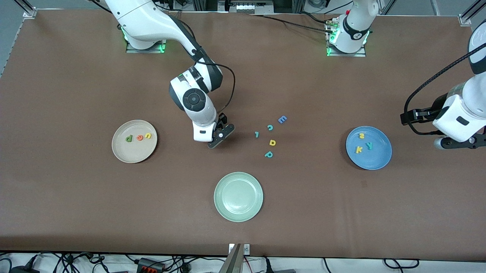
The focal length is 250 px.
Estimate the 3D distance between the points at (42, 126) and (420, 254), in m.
1.691
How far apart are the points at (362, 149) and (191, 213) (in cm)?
78.4
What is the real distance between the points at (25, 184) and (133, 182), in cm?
45.5
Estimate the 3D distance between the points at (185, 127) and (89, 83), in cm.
53.8
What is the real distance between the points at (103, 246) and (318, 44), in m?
1.335
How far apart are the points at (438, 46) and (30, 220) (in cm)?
204.9
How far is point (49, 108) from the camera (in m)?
1.164
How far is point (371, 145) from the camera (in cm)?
109.4
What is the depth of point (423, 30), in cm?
130.7
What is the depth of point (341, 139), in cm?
111.1
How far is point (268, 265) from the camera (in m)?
0.940
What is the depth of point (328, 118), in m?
1.143
